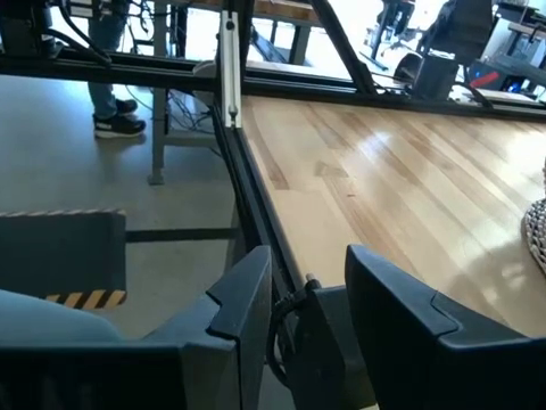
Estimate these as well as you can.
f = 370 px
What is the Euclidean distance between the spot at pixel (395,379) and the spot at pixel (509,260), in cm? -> 31.3
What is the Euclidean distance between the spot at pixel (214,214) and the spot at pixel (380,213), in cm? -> 131.4
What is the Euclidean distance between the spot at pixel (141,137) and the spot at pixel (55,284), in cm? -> 106.7
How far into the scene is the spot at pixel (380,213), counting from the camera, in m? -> 0.346
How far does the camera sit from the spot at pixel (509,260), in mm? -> 324
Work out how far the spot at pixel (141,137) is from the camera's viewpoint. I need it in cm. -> 204.6
